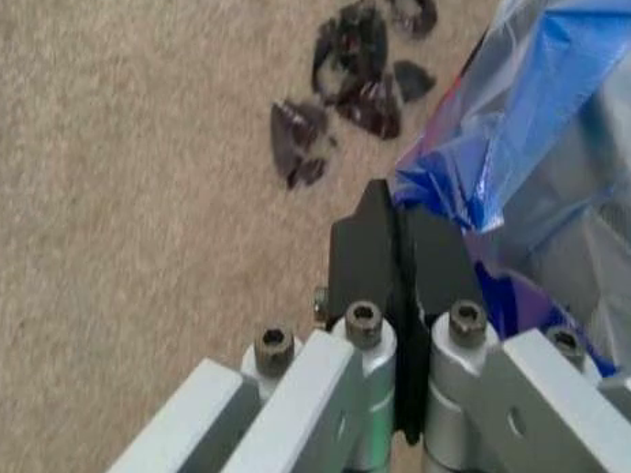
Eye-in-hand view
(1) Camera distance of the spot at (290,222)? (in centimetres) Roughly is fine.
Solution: 38 cm or so.
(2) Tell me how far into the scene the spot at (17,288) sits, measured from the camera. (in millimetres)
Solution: Roughly 321 mm from the viewpoint.
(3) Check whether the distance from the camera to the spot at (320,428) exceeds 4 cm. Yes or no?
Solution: yes
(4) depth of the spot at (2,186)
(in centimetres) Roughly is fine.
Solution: Looks like 33 cm.
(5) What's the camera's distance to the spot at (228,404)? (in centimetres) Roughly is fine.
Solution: Somewhere near 8 cm.
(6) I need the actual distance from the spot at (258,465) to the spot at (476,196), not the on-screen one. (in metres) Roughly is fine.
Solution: It comes to 0.09 m.
